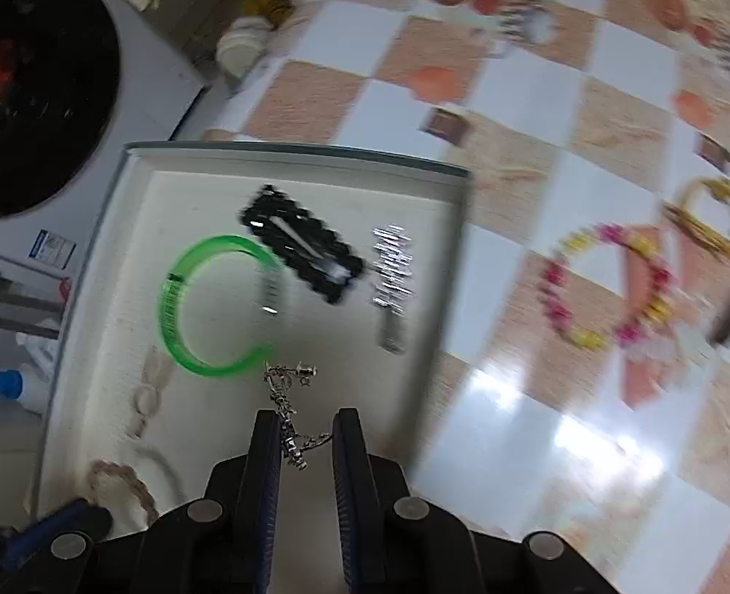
Based on this photo, what's the distance between pixel [286, 216] and pixel [566, 465]? Use m. Just the number.
0.191
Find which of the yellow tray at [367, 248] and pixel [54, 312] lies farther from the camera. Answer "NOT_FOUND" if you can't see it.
NOT_FOUND
Give a pixel on the tray, and its distance along the optical axis in m. Answer "NOT_FOUND" if you can't see it.
[432, 297], 0.216 m
From the camera, how far is the checkered tablecloth at [569, 108]? Use m. Just the number. Answer "NOT_FOUND" if you can't see it.
0.228
